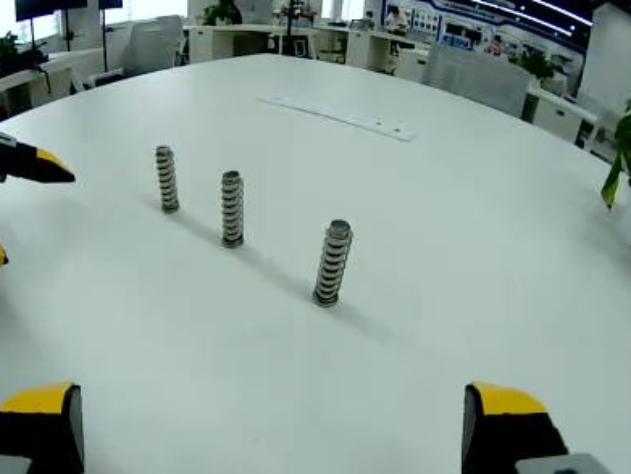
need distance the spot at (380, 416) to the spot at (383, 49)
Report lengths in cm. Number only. 584.9
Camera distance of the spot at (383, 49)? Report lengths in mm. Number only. 4924
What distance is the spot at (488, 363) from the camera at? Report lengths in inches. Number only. 7.5
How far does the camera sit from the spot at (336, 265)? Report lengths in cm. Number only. 19.8
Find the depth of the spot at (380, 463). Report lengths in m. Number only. 0.136
